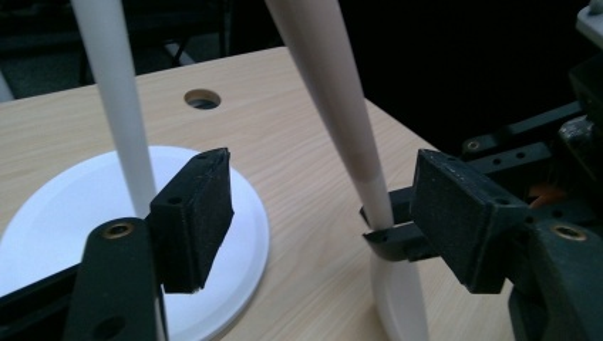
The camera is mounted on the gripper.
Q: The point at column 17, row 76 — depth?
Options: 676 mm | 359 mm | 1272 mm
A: 1272 mm
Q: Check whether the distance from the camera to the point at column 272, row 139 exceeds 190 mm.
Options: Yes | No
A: Yes
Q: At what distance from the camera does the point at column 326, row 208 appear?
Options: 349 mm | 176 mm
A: 349 mm
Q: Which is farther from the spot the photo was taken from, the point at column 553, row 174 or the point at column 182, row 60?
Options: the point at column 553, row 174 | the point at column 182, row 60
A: the point at column 182, row 60
